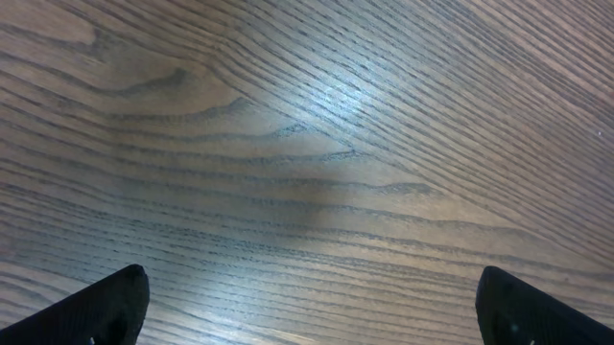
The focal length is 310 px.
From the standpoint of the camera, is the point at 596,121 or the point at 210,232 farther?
the point at 596,121

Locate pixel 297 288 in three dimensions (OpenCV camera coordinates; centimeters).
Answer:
(-0.7, 6.8, 18.3)

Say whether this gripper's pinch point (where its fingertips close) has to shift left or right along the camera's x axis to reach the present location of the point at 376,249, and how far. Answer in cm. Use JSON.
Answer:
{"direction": "right", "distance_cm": 4.1}

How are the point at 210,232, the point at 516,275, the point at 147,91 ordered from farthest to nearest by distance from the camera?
the point at 516,275 > the point at 210,232 > the point at 147,91

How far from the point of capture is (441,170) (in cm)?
17.9

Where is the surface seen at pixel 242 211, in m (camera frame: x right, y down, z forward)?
(-0.035, 0.020, 0.165)

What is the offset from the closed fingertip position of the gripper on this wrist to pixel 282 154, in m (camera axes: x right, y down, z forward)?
(-0.013, -0.044, 0.066)

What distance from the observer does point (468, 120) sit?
0.569ft

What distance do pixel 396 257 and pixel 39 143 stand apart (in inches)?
7.63

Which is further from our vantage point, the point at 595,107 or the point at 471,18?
the point at 595,107

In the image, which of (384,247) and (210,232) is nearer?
(210,232)

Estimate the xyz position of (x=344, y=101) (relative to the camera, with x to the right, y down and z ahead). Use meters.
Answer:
(0.018, -0.037, 0.159)

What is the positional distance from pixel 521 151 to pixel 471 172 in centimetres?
3.4

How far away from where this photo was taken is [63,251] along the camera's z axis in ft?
0.507

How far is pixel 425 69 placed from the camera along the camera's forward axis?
6.38 inches

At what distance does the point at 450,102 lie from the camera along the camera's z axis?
0.169 metres

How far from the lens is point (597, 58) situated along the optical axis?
0.581 ft

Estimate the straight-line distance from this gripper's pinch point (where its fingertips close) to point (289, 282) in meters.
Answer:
0.091

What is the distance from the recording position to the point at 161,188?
155 millimetres

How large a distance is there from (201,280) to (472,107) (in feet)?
0.583

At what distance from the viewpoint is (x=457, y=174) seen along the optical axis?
18.1cm

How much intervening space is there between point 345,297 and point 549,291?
15.1 centimetres

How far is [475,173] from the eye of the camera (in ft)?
0.601

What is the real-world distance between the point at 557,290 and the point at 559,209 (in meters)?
0.065

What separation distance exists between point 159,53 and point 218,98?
32 mm

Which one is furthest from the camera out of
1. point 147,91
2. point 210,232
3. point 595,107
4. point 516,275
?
point 516,275

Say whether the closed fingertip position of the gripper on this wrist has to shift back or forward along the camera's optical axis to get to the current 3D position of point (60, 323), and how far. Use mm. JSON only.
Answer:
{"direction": "back", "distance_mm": 33}
